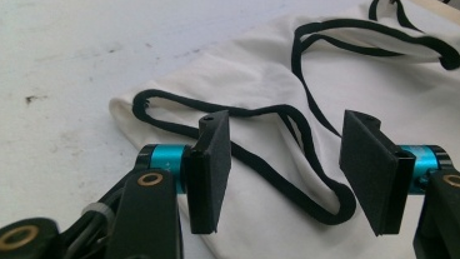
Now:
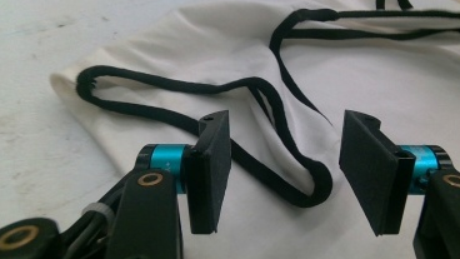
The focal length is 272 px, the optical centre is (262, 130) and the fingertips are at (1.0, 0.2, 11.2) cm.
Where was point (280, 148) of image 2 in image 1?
[308, 170]
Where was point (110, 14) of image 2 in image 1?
[153, 41]
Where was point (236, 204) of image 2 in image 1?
[268, 219]
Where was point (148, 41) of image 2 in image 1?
[188, 71]
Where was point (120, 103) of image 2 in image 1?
[166, 123]
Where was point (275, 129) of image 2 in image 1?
[303, 153]
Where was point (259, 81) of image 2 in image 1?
[288, 108]
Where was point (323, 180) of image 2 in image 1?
[347, 201]
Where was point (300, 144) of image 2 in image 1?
[325, 167]
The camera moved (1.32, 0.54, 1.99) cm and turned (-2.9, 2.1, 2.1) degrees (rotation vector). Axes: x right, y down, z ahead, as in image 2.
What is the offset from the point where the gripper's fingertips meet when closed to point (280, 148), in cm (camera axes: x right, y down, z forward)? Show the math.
Match in image 1: (308, 170)
Lens distortion: small
Corrected for the turn = (308, 170) rotated by (2.9, -2.1, -2.1) degrees = (299, 154)
Parallax in x = 299 - 280 = 19 px
Pixels from centre = 299 - 262 = 37 px
Depth = (focal length * move right - pixels from centre * move ahead) / parallax = (272 * 1.32 - 37 * 1.99) / 19 = (359.04 - 73.63) / 19 = 285.41 / 19 = 15.0 cm
Right of the camera = (x - centre x) * depth / focal length = (280 - 262) * 15.0 / 272 = 1.0 cm
Down from the camera = (y - centre y) * depth / focal length = (148 - 130) * 15.0 / 272 = 1.0 cm
From the fingertips = (right, down, depth) - fingertips = (1.0, 1.0, 15.0) - (1.0, 0.2, 11.2) = (0.0, 0.8, 3.8) cm
If I closed now, would that point be between the fingertips? no
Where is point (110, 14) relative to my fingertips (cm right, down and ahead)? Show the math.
Match in image 1: (153, 41)
Lens distortion: small
Corrected for the turn = (153, 41) rotated by (2.9, -2.1, -2.1) degrees = (136, 28)
Parallax in x = 136 - 110 = 26 px
Pixels from centre = 136 - 262 = -126 px
Depth = (focal length * move right - pixels from centre * move ahead) / parallax = (272 * 1.32 - (-126) * 1.99) / 26 = (359.04 - (-250.74)) / 26 = 609.78 / 26 = 23.5 cm
Right of the camera ~ -13.3 cm
Down from the camera ~ -10.1 cm
From the fingertips = (right, down, depth) - fingertips = (-13.3, -10.1, 23.5) - (1.0, 0.2, 11.2) = (-14.3, -10.3, 12.3) cm
If I closed now, would that point be between the fingertips? no
